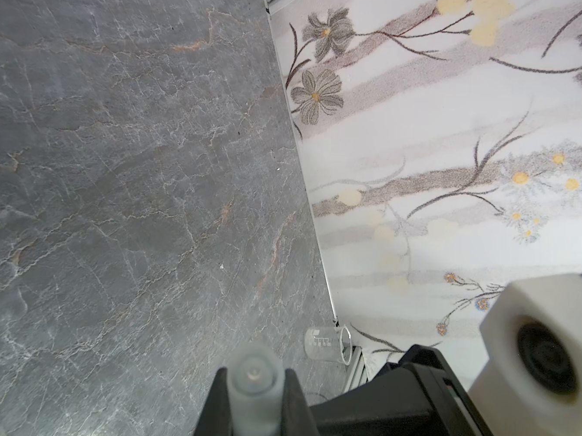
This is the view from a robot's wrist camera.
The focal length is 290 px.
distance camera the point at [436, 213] 56.4 centimetres
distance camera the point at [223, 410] 7.0 centimetres
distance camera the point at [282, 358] 38.3 centimetres
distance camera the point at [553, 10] 45.1 centimetres
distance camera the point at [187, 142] 28.4 centimetres
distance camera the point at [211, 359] 26.9 centimetres
